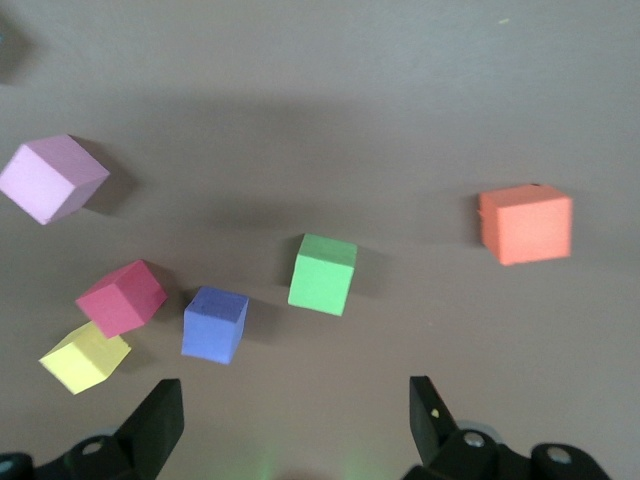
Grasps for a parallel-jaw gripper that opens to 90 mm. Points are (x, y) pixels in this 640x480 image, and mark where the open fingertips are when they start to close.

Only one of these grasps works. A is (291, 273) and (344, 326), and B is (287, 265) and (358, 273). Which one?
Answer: B

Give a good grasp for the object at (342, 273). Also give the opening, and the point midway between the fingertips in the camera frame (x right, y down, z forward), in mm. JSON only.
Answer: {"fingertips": [[287, 264], [358, 280]], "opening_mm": 80, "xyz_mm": [0, 34, 428]}

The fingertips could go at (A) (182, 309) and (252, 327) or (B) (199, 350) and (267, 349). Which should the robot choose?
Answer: A

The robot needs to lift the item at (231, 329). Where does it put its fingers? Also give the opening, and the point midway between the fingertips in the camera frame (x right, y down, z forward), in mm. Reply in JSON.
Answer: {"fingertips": [[182, 322], [252, 323]], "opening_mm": 88, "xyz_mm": [-127, 98, 467]}

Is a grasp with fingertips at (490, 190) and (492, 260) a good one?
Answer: Yes

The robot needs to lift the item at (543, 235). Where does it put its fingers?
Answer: [[491, 254], [554, 183]]

